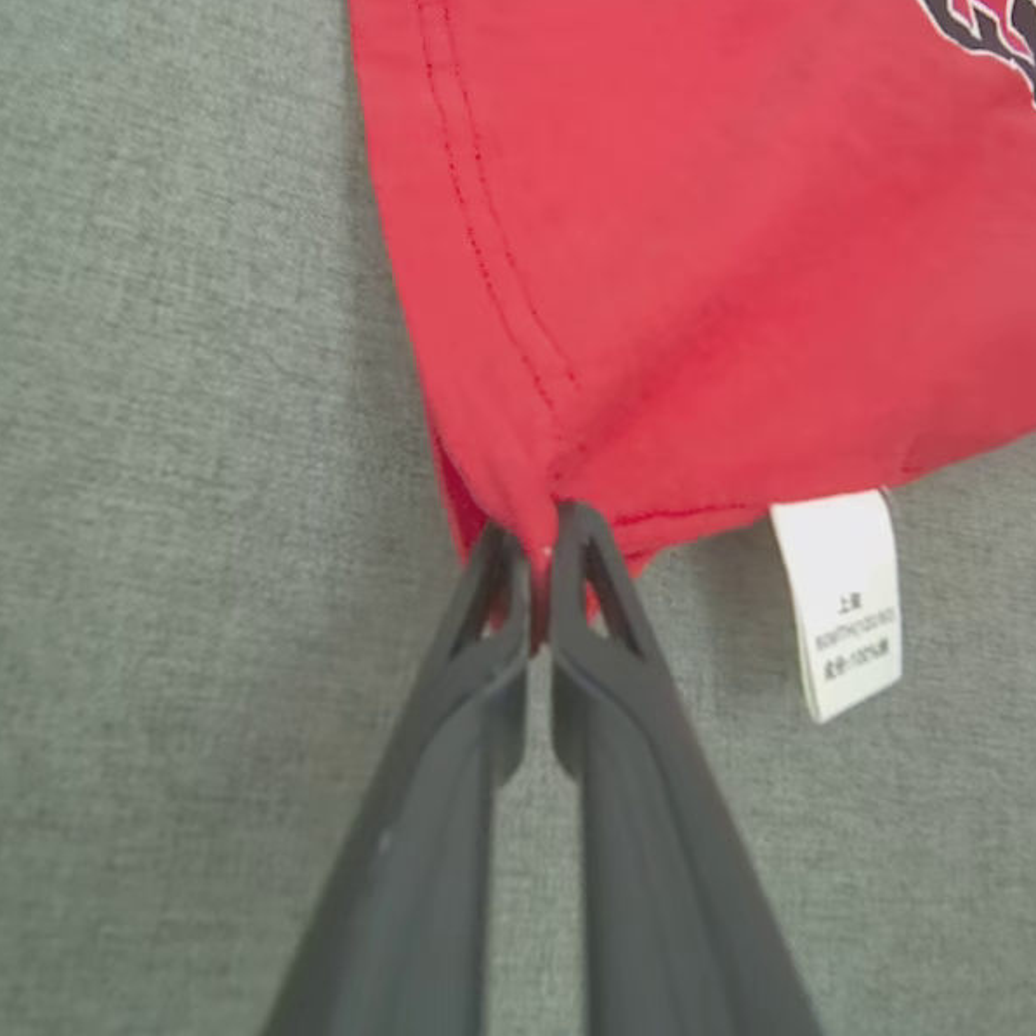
How much distance separates the camera from the small white care tag in centimetres? Just the number.
12.8
What is the length of the small white care tag at its widest or tallest, whichever is longer in centimetres? Just the number.
3.0
